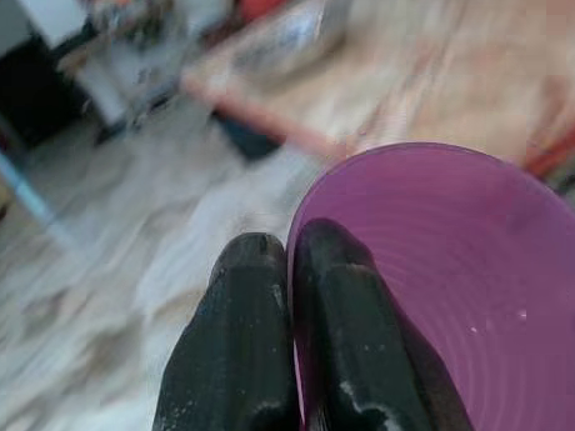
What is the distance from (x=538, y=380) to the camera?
0.386ft

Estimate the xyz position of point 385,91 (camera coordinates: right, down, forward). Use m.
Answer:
(0.088, -0.111, 0.467)

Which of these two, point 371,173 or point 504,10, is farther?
point 504,10

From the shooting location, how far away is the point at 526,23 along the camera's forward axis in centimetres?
45.8

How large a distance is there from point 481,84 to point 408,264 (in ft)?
1.04

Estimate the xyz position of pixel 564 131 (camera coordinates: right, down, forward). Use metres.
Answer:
(0.172, -0.052, 0.331)

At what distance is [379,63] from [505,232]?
0.44 metres

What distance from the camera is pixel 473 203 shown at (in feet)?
0.41

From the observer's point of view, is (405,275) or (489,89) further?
(489,89)

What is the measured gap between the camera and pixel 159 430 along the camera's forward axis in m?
0.06

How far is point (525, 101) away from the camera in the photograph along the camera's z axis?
1.169ft

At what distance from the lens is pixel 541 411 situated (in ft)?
0.38

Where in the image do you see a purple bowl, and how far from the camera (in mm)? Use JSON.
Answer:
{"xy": [470, 326], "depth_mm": 130}

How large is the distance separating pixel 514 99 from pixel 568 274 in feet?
0.91

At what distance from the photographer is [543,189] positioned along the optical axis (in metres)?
0.12

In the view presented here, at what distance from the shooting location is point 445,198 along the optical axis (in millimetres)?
126

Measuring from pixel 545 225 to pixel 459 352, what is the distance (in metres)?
0.04

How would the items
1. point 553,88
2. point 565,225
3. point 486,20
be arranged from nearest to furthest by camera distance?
point 565,225
point 553,88
point 486,20
